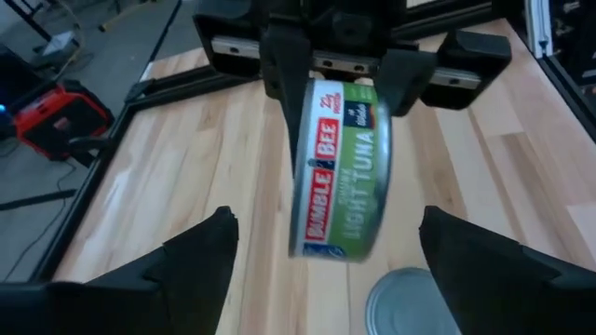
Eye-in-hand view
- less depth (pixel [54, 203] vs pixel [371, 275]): pixel [371, 275]
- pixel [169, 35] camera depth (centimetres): 317.9
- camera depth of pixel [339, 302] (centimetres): 31.3
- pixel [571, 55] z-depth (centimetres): 52.7
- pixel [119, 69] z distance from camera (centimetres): 305.9
